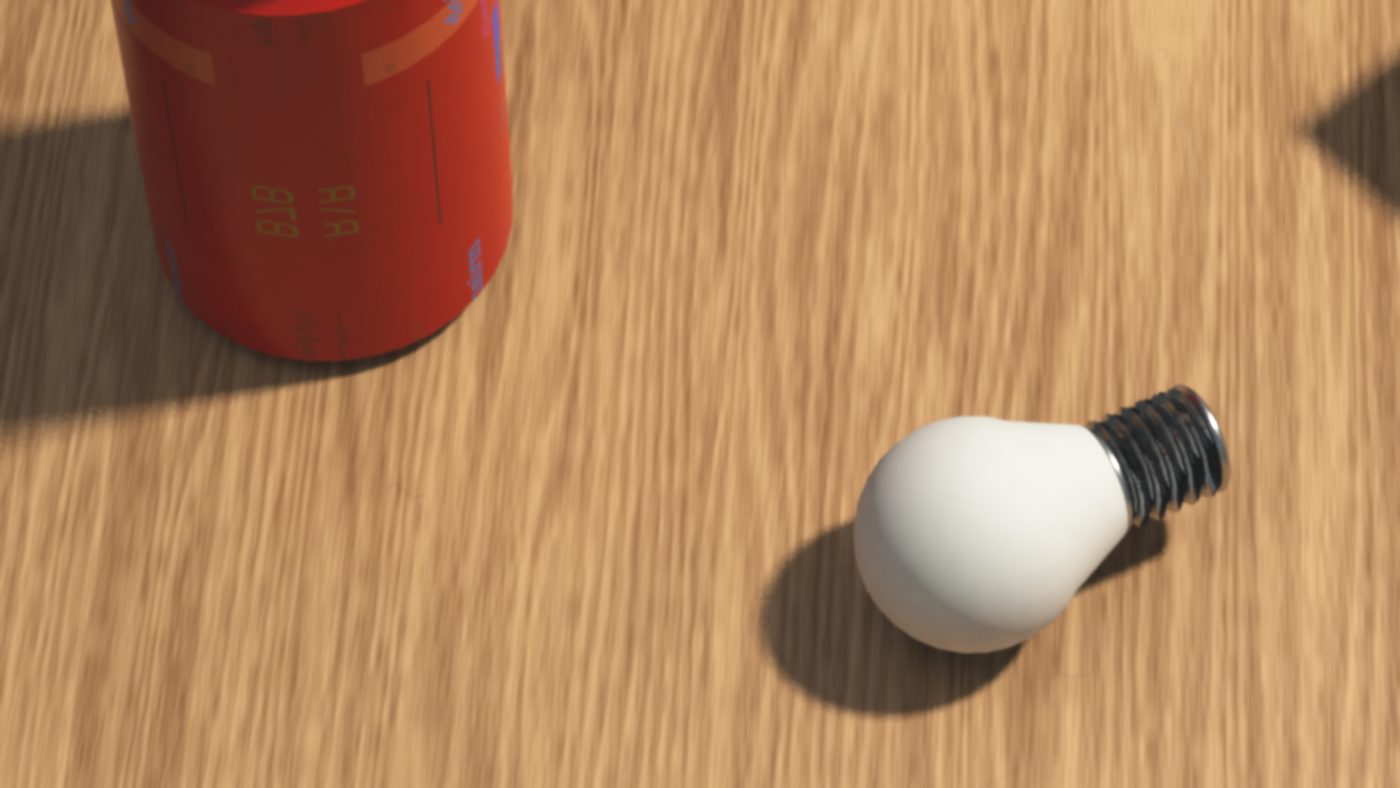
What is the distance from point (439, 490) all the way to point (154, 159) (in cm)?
9.7

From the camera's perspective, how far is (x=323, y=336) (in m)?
1.007

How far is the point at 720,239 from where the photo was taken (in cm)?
104.0

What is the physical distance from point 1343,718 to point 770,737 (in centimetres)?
12.3

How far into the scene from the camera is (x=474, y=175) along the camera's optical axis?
98.9 cm

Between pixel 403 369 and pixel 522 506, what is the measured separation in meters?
0.046

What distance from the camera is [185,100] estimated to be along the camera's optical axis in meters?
0.945

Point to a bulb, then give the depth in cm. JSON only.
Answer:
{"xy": [1022, 513], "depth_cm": 94.4}

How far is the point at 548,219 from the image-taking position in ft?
3.424

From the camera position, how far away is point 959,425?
3.142 feet

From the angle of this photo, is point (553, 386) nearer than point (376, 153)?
No

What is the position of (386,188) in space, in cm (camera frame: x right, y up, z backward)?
(-6.7, 4.4, -96.6)

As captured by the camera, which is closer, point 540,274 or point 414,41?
point 414,41

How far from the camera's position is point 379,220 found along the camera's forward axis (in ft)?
3.197

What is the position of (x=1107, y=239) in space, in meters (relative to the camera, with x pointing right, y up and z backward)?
(0.094, 0.036, -1.040)

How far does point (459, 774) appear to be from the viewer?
3.163 ft

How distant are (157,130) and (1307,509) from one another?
0.265 metres
